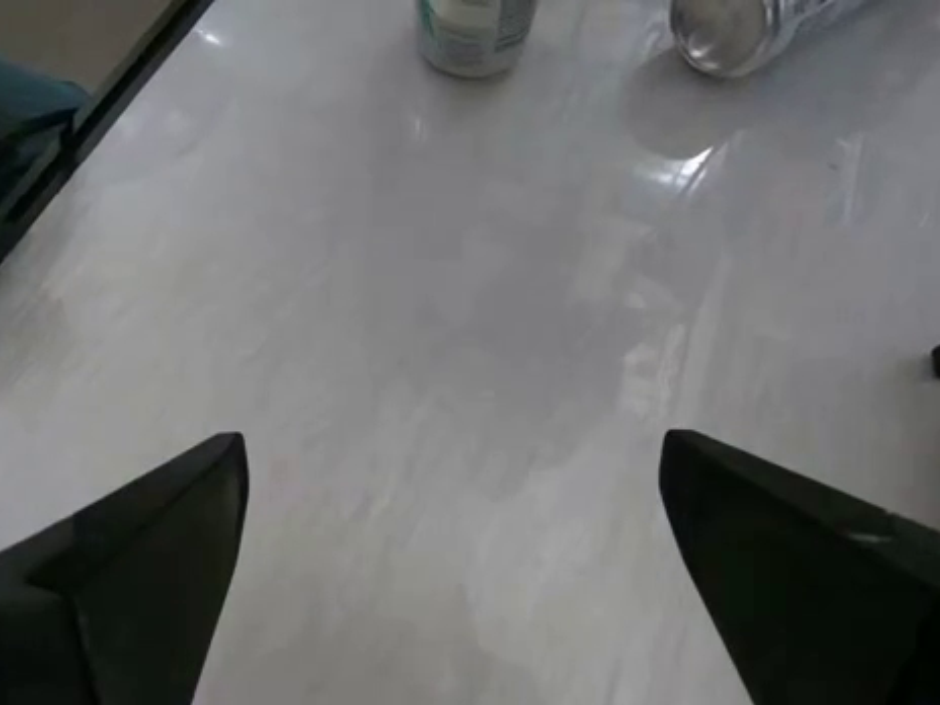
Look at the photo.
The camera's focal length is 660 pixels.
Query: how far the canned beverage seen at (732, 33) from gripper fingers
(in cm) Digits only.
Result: 29.0
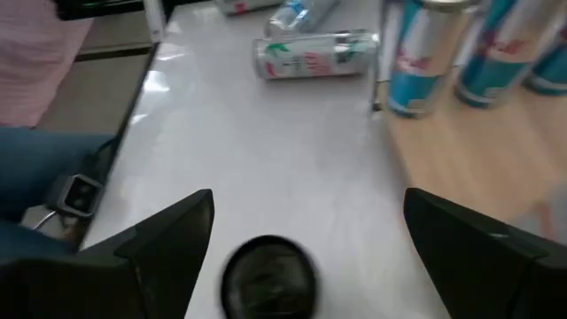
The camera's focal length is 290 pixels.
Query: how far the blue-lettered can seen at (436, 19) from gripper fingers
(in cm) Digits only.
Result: 18.4
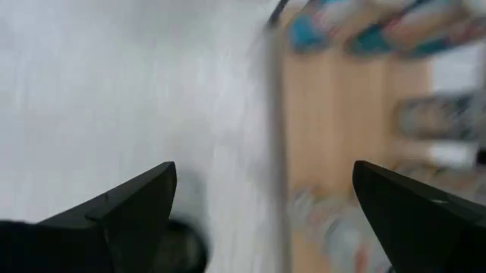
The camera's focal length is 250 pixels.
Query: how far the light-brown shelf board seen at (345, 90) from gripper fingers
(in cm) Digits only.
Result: 23.0
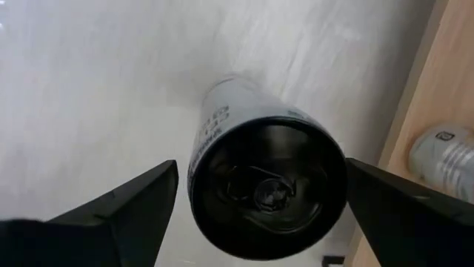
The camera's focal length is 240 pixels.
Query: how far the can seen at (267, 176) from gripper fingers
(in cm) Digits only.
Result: 2.1
